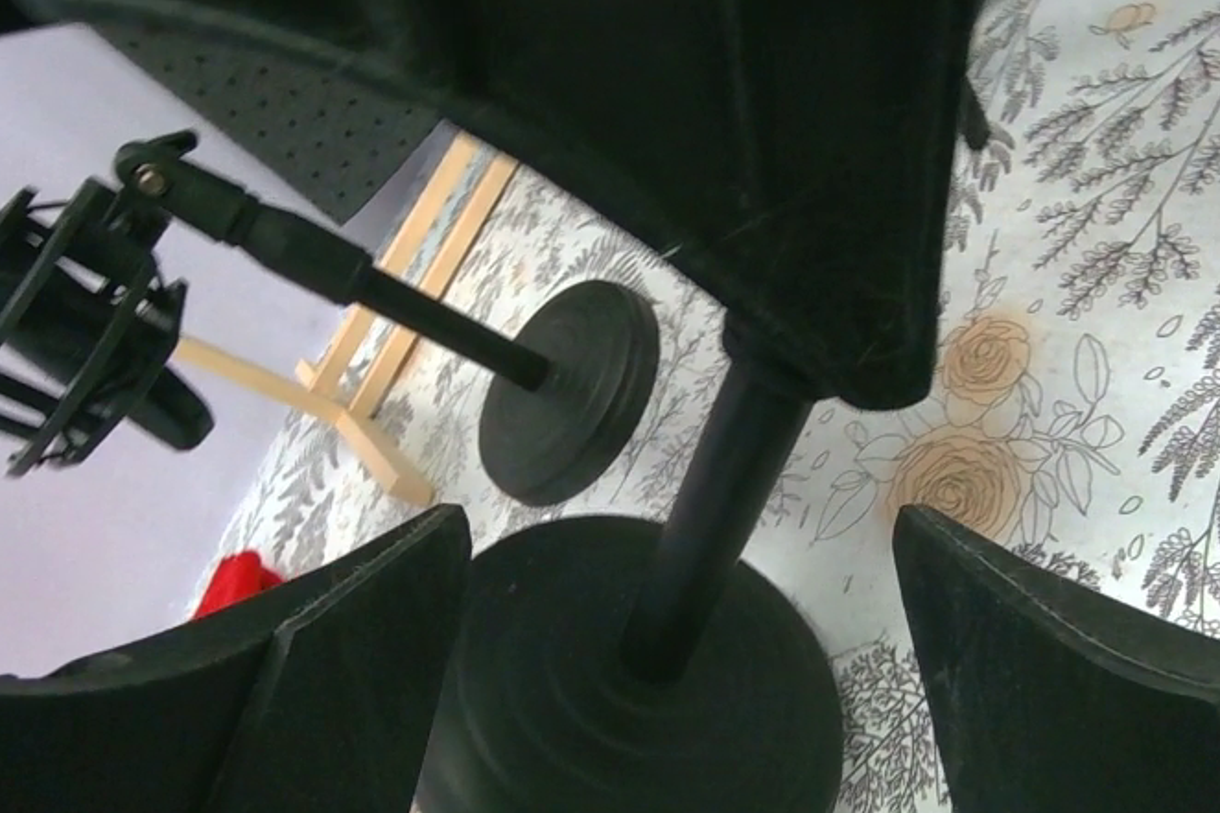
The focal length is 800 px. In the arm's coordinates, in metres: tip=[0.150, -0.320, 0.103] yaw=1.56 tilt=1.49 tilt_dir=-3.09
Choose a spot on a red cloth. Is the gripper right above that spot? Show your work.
Red cloth: pixel (229, 581)
Spot straight below the gripper: (698, 520)
Offset right in the image ~ -0.429 m
Offset up in the image ~ 0.118 m (measured in the arm's xy plane; from this camera angle, the point appears below the landing spot)
Image right, in the arm's axes = (cos(yaw), sin(yaw)) = (cos(1.56), sin(1.56)) = (0.011, 1.000)
Image up, in the arm's axes = (-sin(yaw), cos(yaw)) = (-1.000, 0.011)
Move = offset right * image right + offset up * image up = -0.429 * (0.011, 1.000) + 0.118 * (-1.000, 0.011) = (-0.123, -0.428) m
New position = tip + move = (0.150, -0.320) + (-0.123, -0.428) = (0.027, -0.748) m
Length of the move = sqrt((-0.123)**2 + (-0.428)**2) = 0.445 m
Lined up (within 0.02 m)? 0.445 >= 0.02, so no
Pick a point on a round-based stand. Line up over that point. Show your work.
Round-based stand: pixel (553, 428)
Spot straight below the gripper: (698, 520)
Offset right in the image ~ -0.139 m
Offset up in the image ~ 0.116 m
Image right, in the arm's axes = (cos(yaw), sin(yaw)) = (cos(1.56), sin(1.56)) = (0.011, 1.000)
Image up, in the arm's axes = (-sin(yaw), cos(yaw)) = (-1.000, 0.011)
Move = offset right * image right + offset up * image up = -0.139 * (0.011, 1.000) + 0.116 * (-1.000, 0.011) = (-0.118, -0.138) m
New position = tip + move = (0.150, -0.320) + (-0.118, -0.138) = (0.032, -0.458) m
Length of the move = sqrt((-0.118)**2 + (-0.138)**2) = 0.182 m
Lined up already (within 0.02 m)? 0.182 >= 0.02, so no
